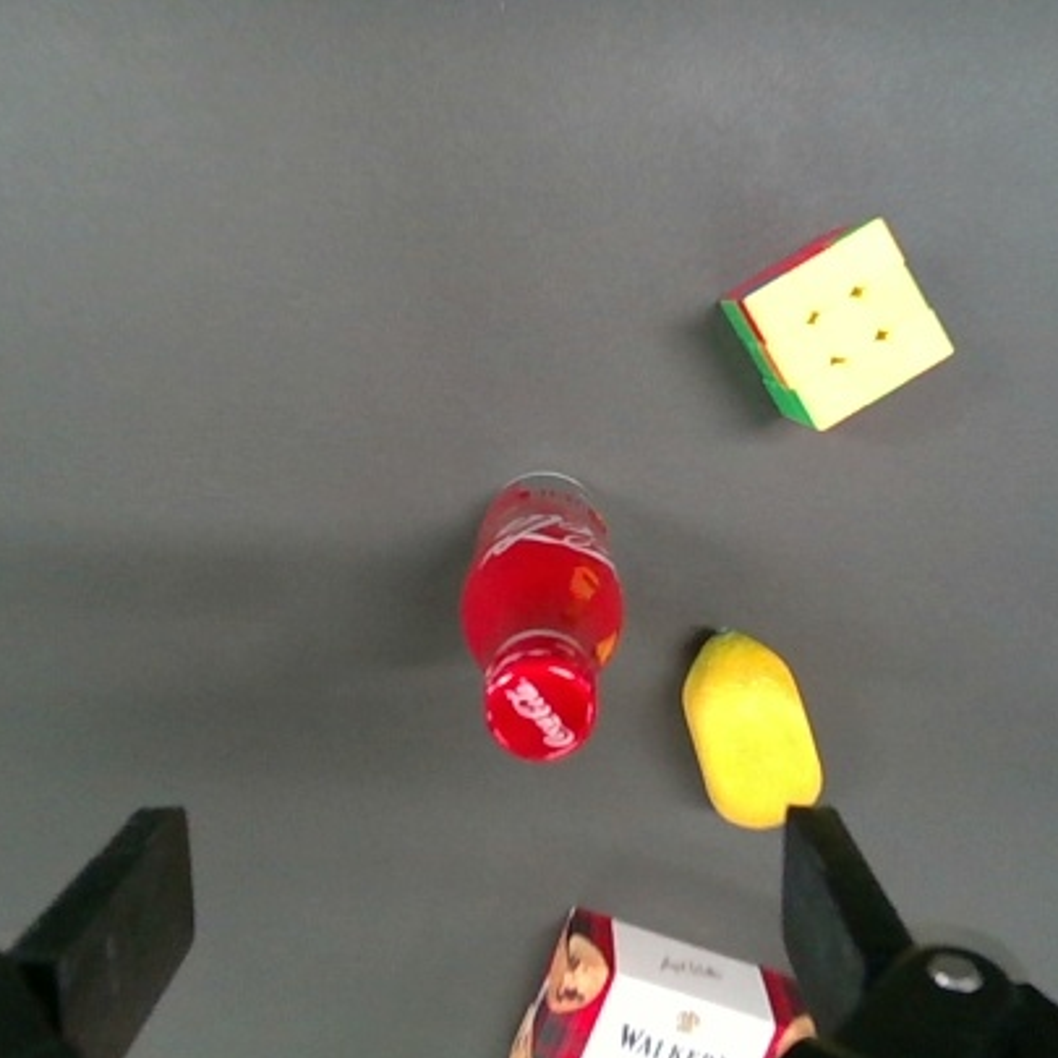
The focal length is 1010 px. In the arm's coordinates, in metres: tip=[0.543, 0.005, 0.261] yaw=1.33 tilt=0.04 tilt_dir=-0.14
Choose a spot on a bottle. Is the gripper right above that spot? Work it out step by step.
Bottle: at (542, 589)
Spot straight below the gripper: (507, 577)
Gap right in the image ≈ 0.010 m
Gap up in the image ≈ -0.003 m
Image right, in the arm's axes = (cos(yaw), sin(yaw)) = (cos(1.33), sin(1.33)) = (0.238, 0.971)
Image up, in the arm's axes = (-sin(yaw), cos(yaw)) = (-0.971, 0.238)
Move = gap right × image right + gap up × image up = 0.010 × (0.238, 0.971) + (-0.003) × (-0.971, 0.238) = (0.005, 0.009) m
New position = tip + move = (0.543, 0.005) + (0.005, 0.009) = (0.548, 0.014) m
Distance to move = √(0.005² + 0.009²) = 0.010 m
Lined up (within 0.02 m)? 0.010 < 0.02, so yes
